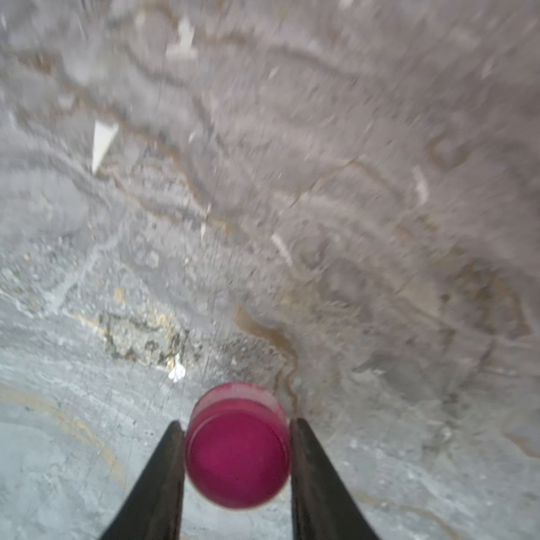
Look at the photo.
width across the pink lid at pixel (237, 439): 1.1 in
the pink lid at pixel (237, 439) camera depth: 3.3 in
